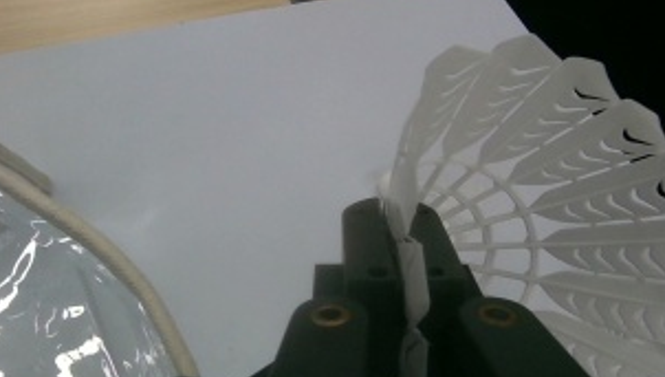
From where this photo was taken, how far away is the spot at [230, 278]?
31.6 cm
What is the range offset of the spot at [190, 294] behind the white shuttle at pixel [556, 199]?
13.6 cm
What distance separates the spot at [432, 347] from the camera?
7.6 cm
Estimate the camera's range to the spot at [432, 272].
8.2 cm
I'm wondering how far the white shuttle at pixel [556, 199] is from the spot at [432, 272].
10.4 cm
